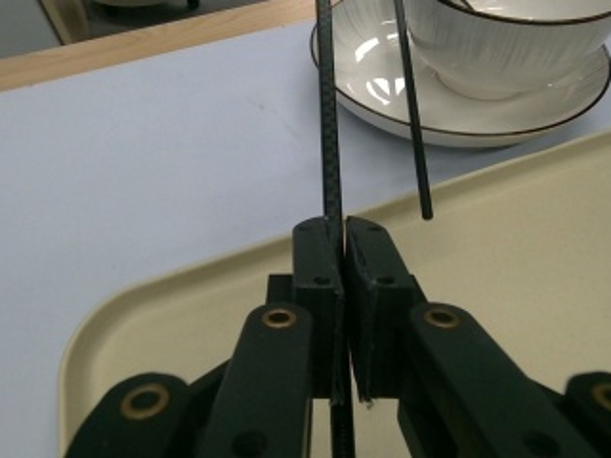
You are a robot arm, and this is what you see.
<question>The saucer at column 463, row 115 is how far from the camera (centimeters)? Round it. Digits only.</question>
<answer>26</answer>
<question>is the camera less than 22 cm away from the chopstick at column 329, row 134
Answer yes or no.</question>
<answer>yes</answer>
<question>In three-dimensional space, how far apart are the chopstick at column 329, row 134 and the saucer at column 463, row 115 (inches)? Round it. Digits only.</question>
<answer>7</answer>
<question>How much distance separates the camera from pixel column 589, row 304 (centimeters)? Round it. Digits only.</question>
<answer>18</answer>
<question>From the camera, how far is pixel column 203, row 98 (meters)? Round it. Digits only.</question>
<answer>0.29</answer>
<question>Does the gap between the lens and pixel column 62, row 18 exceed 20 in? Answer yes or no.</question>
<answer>yes</answer>
